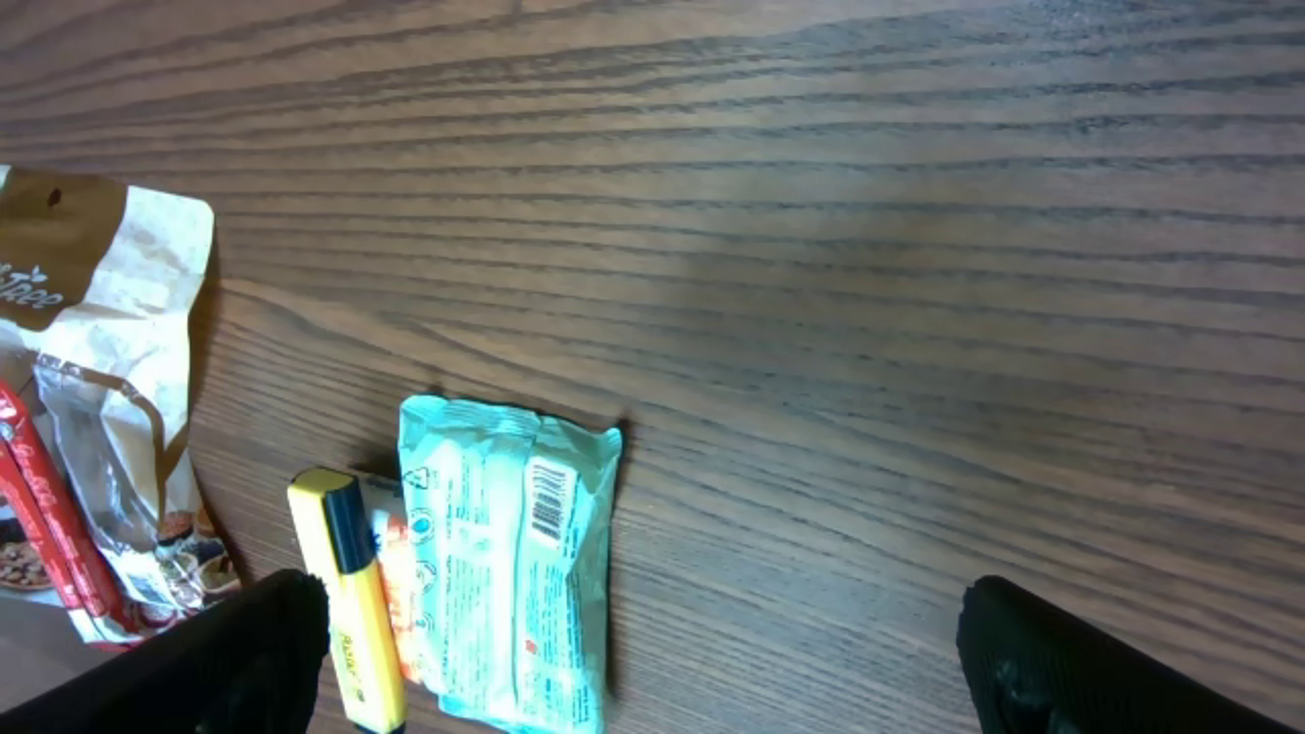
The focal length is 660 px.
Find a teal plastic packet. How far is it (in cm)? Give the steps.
Position in the image: (510, 472)
Edges: (417, 560), (606, 572)
Apparent span = sqrt((606 - 417)**2 + (572 - 560)**2) = 189 px
Real span ~ 6.6 cm
Depth = focal length * real span / apparent span = 660 * 6.6 / 189 = 23.0 cm
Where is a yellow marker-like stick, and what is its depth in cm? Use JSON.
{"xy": [323, 492], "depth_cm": 22.0}
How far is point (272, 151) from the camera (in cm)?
23.0
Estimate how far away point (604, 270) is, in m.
0.201
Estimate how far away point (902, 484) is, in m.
0.191
